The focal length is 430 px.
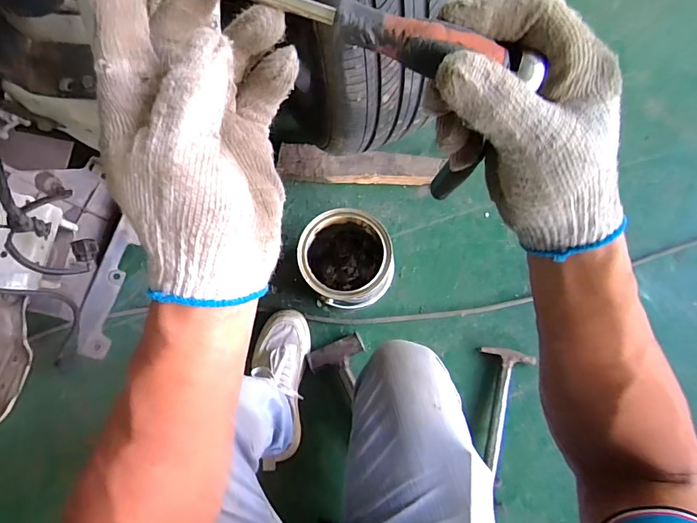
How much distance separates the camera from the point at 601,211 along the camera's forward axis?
0.743ft

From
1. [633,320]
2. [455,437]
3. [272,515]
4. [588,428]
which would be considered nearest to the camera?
[633,320]

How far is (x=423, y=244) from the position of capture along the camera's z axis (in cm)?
87.9

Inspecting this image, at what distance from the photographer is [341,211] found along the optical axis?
76.2cm

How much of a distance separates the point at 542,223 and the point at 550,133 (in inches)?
2.19

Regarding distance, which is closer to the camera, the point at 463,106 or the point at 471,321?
the point at 463,106

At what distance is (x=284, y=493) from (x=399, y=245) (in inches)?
20.19

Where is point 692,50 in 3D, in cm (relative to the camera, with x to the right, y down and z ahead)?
(74.5, -45.7, 92.8)

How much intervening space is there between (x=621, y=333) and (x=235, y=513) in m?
0.340

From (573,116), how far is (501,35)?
55 millimetres

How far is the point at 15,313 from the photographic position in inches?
23.72

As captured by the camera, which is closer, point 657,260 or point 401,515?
point 401,515

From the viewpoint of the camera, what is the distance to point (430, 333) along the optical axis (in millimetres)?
835

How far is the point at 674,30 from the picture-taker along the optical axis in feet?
3.157

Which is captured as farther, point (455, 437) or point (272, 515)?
point (455, 437)

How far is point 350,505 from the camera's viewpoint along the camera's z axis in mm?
560

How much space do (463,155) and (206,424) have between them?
0.725 ft

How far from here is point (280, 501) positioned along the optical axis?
75.9cm

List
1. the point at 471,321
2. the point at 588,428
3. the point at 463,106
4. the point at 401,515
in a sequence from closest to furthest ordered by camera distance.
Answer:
the point at 463,106 < the point at 588,428 < the point at 401,515 < the point at 471,321

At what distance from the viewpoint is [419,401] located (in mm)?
596

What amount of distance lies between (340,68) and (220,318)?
390 millimetres

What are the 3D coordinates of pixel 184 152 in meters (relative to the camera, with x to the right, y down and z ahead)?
(-0.069, -0.046, 0.180)

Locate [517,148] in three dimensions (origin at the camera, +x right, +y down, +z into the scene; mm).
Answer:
(82, -55, 207)
